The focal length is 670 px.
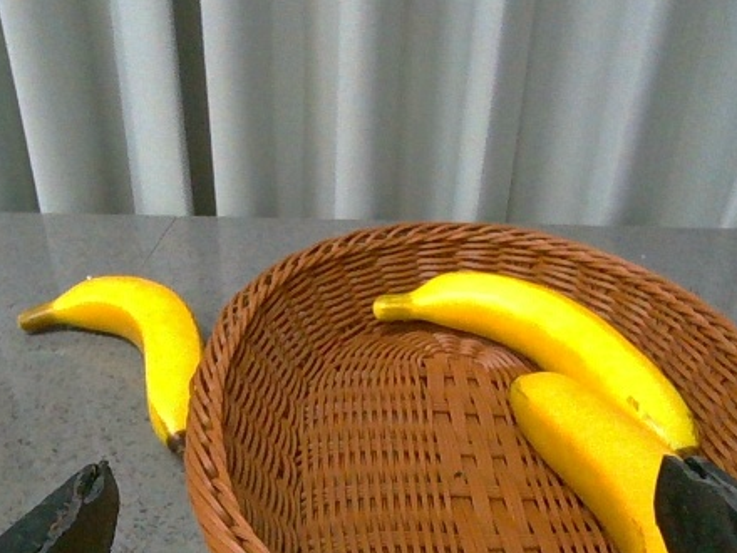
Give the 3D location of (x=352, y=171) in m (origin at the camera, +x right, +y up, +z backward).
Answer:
(-0.016, 0.097, -0.638)

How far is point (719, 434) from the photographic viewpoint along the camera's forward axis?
314mm

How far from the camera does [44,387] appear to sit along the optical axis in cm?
37.5

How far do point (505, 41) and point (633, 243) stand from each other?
0.690ft

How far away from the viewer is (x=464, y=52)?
2.007 ft

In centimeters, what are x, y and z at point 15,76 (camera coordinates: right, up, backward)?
(-31.5, 17.9, -58.2)

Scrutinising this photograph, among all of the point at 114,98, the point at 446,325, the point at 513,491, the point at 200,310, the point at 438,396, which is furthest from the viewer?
the point at 114,98

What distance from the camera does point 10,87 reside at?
2.027 feet

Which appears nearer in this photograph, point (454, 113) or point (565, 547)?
point (565, 547)

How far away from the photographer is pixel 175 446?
0.308 meters

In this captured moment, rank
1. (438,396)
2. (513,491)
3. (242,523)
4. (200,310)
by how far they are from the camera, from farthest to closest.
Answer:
(200,310) → (438,396) → (513,491) → (242,523)

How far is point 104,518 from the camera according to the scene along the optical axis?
0.089 metres

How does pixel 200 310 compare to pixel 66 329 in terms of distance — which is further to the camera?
pixel 200 310

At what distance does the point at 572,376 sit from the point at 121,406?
246 millimetres

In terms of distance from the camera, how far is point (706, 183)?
2.163ft

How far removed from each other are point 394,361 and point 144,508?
6.55 inches

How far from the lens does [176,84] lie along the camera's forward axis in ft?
1.944

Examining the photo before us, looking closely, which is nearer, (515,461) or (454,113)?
(515,461)

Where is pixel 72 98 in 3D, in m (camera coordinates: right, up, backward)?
(-0.277, 0.167, -0.615)

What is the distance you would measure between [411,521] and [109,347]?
0.236 m

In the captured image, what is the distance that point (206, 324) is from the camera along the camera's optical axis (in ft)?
1.477

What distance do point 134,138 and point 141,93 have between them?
4.8 cm

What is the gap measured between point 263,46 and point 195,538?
0.453 meters
